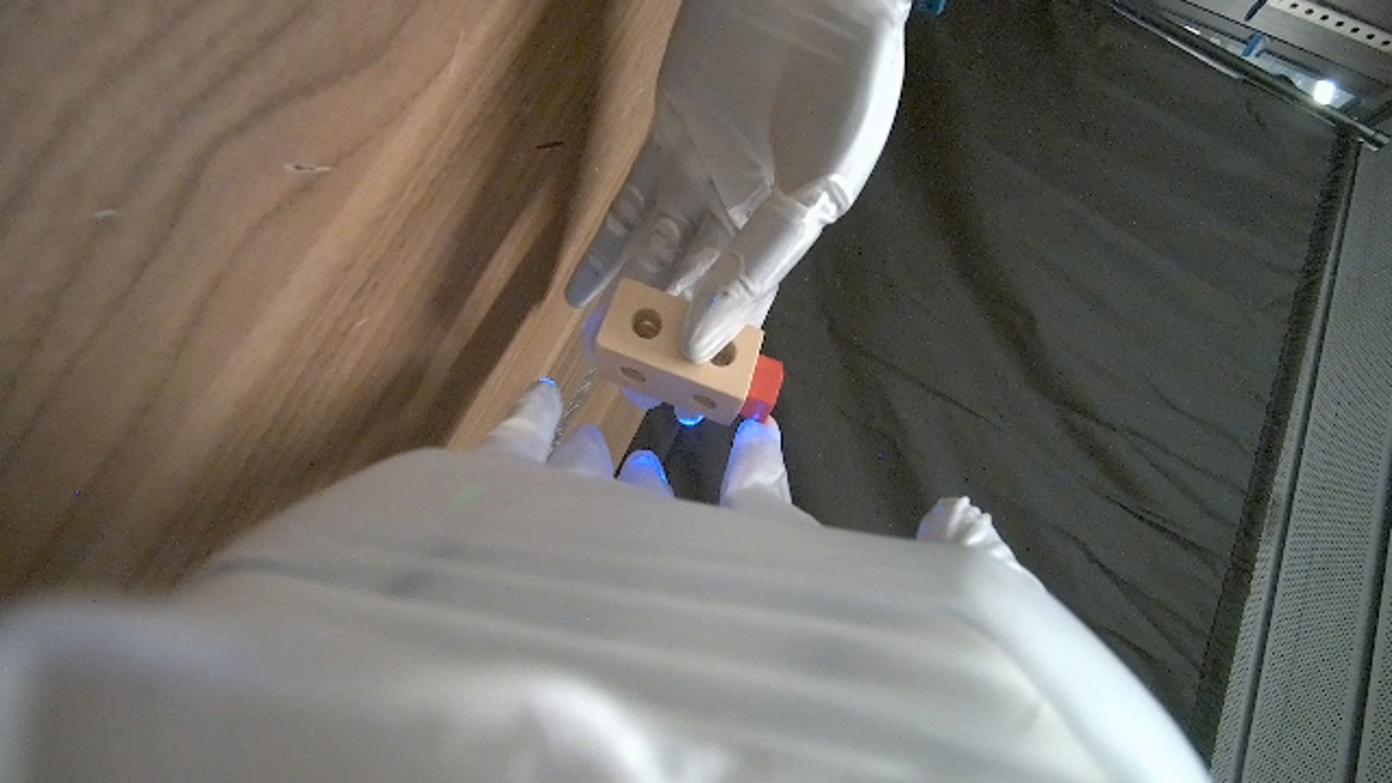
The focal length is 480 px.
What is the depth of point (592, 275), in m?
0.252
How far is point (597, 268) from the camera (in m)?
0.250
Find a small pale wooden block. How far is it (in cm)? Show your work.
Position in the image: (640, 359)
Endpoints: (604, 323), (750, 380)
Span in pixels = sqrt((750 - 604)^2 + (380 - 323)^2) = 157 px
Real span ≈ 5.1 cm
Depth = focal length * real span / span in pixels = 480 * 5.1 / 157 = 15.6 cm
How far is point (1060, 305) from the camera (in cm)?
73.2
